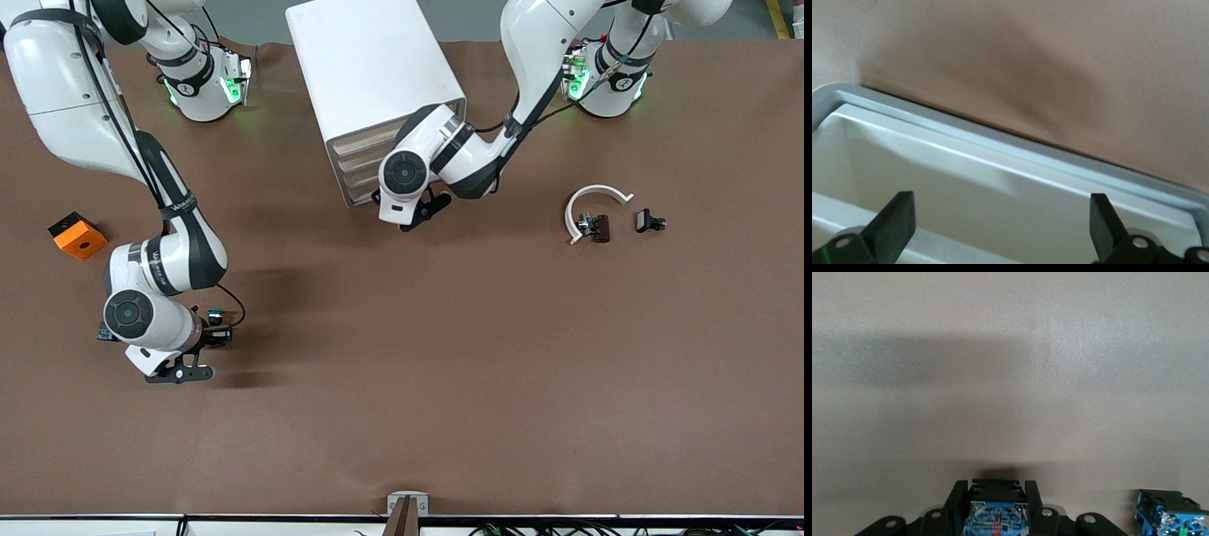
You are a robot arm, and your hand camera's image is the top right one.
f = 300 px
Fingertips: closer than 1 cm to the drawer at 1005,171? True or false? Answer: False
